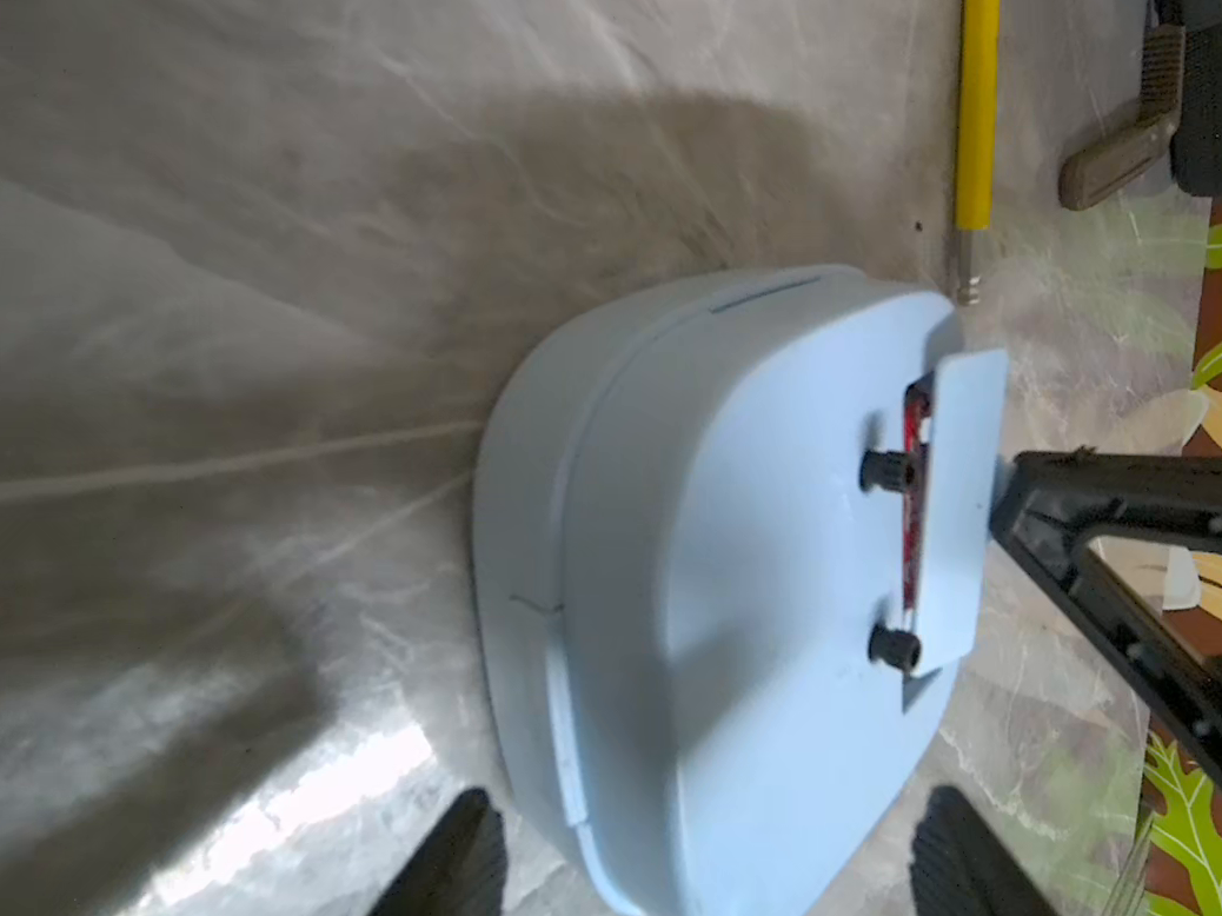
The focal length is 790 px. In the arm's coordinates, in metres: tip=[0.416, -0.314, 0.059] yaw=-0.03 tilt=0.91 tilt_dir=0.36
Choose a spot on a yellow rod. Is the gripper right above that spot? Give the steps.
Yellow rod: pixel (983, 72)
Where the gripper would land: (672, 819)
Error right in the image ≈ 0.151 m
Error up in the image ≈ 0.110 m
Image right, in the arm's axes = (cos(yaw), sin(yaw)) = (cos(-0.03), sin(-0.03)) = (1.000, -0.030)
Image up, in the arm's axes = (-sin(yaw), cos(yaw)) = (0.030, 1.000)
Move = error right · image right + error up · image up = 0.151 · (1.000, -0.030) + 0.110 · (0.030, 1.000) = (0.154, 0.105) m
Target = tip + move = (0.416, -0.314) + (0.154, 0.105) = (0.570, -0.209) m
Distance to move = √(0.154² + 0.105²) = 0.186 m
Lined up (within 0.02 m)? 0.186 ≥ 0.02, so no
